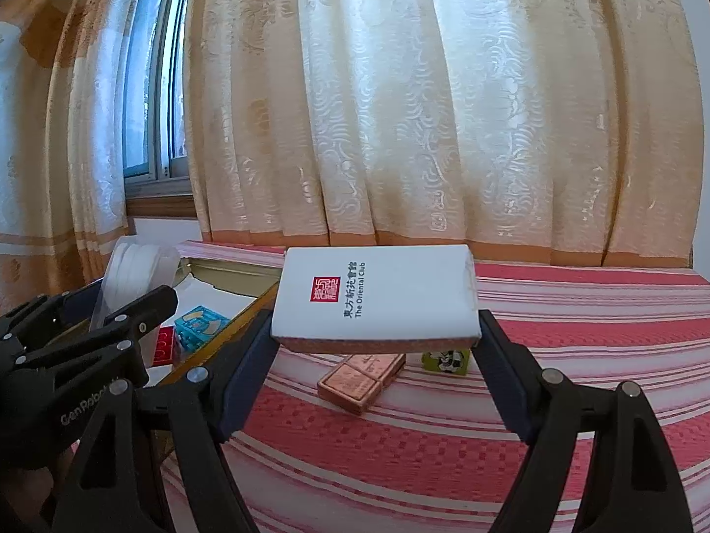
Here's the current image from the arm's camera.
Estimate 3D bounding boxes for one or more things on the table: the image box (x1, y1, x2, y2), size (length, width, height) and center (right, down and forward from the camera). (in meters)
- brown box: [317, 363, 382, 415]; [0.041, 0.030, 0.017]; [-0.005, 0.100, 0.225] m

